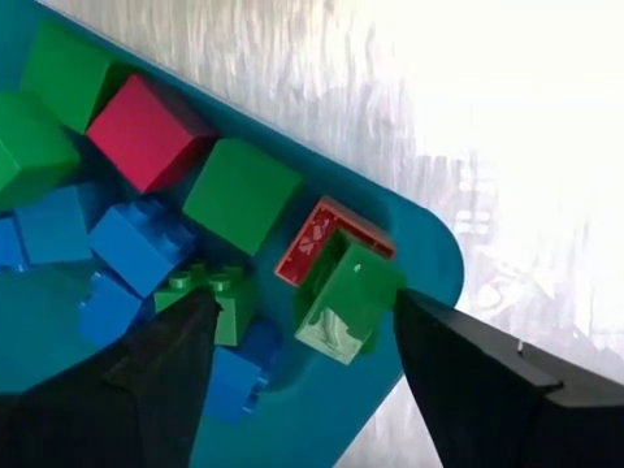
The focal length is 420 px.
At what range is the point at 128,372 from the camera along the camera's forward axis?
0.199 feet

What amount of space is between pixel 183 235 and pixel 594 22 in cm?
16.2

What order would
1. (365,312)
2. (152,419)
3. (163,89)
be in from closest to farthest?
(152,419)
(365,312)
(163,89)

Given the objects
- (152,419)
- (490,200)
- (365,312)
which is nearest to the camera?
(152,419)

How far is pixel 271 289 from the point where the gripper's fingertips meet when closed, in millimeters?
76

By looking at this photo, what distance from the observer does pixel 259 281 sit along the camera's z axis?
183 mm

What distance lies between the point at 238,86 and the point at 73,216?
0.08m

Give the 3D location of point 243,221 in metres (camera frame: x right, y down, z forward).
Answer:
(-0.024, -0.004, 0.146)

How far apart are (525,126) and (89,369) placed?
6.37 inches

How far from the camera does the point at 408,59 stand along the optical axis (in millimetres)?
162

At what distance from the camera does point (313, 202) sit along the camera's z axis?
0.17 meters

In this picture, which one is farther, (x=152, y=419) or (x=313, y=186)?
(x=313, y=186)

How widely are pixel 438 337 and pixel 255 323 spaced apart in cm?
10.9

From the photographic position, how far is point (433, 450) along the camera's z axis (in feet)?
0.66

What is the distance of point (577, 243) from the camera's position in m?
0.17

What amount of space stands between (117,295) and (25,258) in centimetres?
4.2

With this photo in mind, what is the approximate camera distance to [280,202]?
143 millimetres

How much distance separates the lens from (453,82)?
162 millimetres

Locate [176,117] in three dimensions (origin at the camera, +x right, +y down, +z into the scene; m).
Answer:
(-0.046, -0.040, 0.141)

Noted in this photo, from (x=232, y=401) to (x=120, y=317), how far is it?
56 millimetres

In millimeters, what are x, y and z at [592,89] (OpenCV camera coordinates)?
(97, -50, 156)

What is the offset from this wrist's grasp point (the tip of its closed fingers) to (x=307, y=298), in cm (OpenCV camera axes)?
(-0.2, 0.1, 2.4)

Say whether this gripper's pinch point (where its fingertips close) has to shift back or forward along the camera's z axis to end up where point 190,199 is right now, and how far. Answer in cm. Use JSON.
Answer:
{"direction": "forward", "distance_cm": 3.6}

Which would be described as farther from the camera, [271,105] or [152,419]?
[271,105]

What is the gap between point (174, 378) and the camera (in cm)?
6.9

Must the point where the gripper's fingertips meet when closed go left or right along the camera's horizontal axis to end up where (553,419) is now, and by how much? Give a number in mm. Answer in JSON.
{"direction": "right", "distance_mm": 32}

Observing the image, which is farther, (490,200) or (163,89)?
(490,200)
